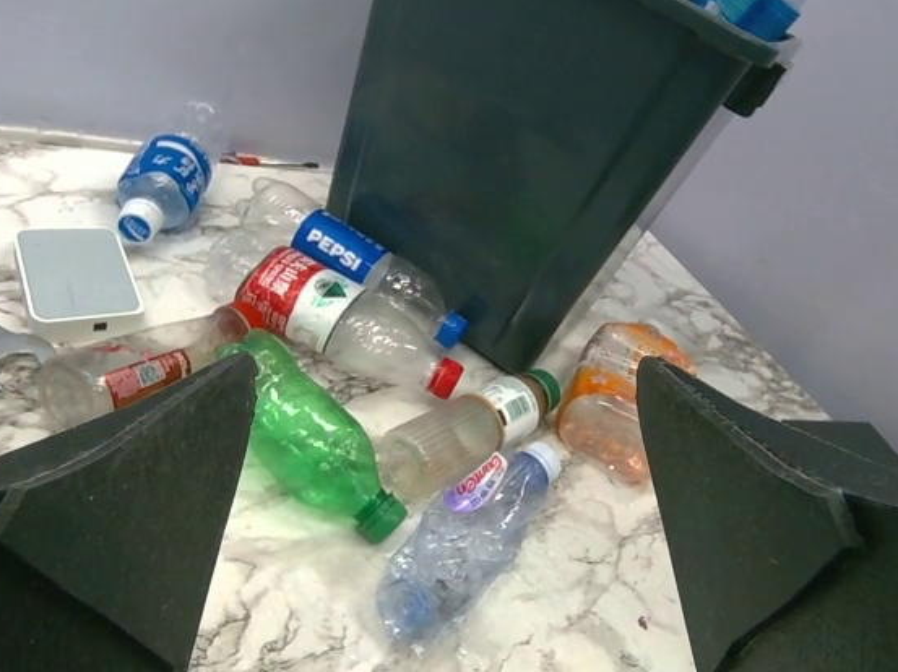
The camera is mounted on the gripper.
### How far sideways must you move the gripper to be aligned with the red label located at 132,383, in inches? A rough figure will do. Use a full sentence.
The left/right displacement of the red label located at 132,383 relative to the tool tip is 8 in to the left.

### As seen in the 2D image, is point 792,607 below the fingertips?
Yes.

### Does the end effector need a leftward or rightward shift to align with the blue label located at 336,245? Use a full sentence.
With the gripper as reference, the blue label located at 336,245 sits to the left.

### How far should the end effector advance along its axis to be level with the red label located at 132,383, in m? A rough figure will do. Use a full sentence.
The approach-axis offset between the TCP and the red label located at 132,383 is 0.12 m.

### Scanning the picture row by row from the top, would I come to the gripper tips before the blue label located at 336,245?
No.

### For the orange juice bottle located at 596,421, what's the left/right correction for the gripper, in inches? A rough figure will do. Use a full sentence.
The side-to-side move that centers the gripper on the orange juice bottle located at 596,421 is 4 in to the right.

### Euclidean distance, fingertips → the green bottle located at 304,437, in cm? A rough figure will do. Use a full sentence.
The green bottle located at 304,437 is located 28 cm from the end effector's fingertips.

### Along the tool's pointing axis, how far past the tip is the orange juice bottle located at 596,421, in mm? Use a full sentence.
The forward distance from the fingertips along the gripper's pointing direction to the orange juice bottle located at 596,421 is 175 mm.

